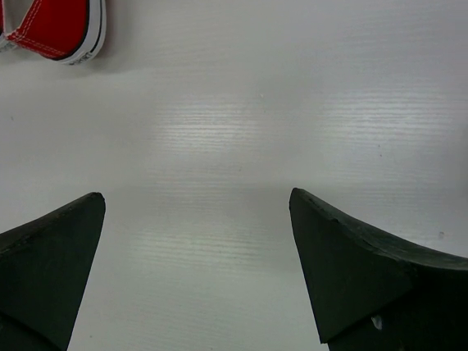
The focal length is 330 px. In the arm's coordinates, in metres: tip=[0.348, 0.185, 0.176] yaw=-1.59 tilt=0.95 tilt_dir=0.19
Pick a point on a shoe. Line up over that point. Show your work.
Shoe: at (53, 2)
Where the gripper would land: (248, 184)
Offset right in the picture ≈ -0.131 m
Offset up in the picture ≈ 0.142 m
Picture right, in the arm's axes = (cos(yaw), sin(yaw)) = (cos(-1.59), sin(-1.59)) = (-0.019, -1.000)
Picture up, in the arm's axes = (-sin(yaw), cos(yaw)) = (1.000, -0.019)
Move = offset right × picture right + offset up × picture up = -0.131 × (-0.019, -1.000) + 0.142 × (1.000, -0.019) = (0.144, 0.128) m
New position = tip + move = (0.348, 0.185) + (0.144, 0.128) = (0.492, 0.313) m
Length of the move = √(0.144² + 0.128²) = 0.193 m
Lined up before moving (within 0.02 m)? 0.193 ≥ 0.02, so no
